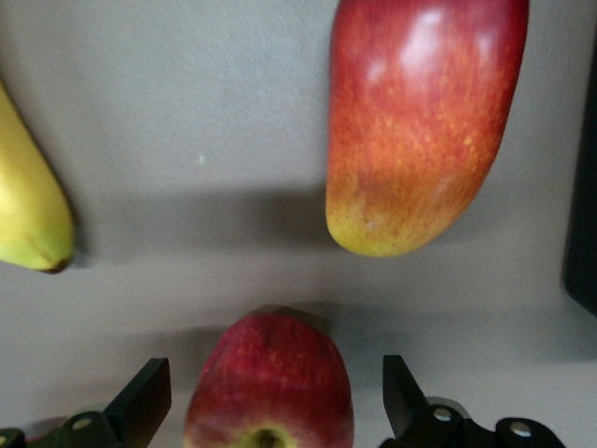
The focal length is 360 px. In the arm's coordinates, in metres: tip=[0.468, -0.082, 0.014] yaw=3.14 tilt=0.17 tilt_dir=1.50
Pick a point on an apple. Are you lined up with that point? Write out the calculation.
Apple: at (269, 384)
Going straight down, the gripper lands at: (278, 364)
Error right in the image ≈ -0.001 m
Error up in the image ≈ 0.013 m (measured in the arm's xy plane; from this camera angle, the point appears below the landing spot)
Image right, in the arm's axes = (cos(yaw), sin(yaw)) = (cos(3.14), sin(3.14)) = (-1.000, 0.002)
Image up, in the arm's axes = (-sin(yaw), cos(yaw)) = (-0.002, -1.000)
Move = error right × image right + error up × image up = -0.001 × (-1.000, 0.002) + 0.013 × (-0.002, -1.000) = (0.001, -0.013) m
Target = tip + move = (0.468, -0.082) + (0.001, -0.013) = (0.469, -0.095) m
Distance to move = √(0.001² + (-0.013)²) = 0.013 m
Lined up (within 0.02 m)? 0.013 < 0.02, so yes
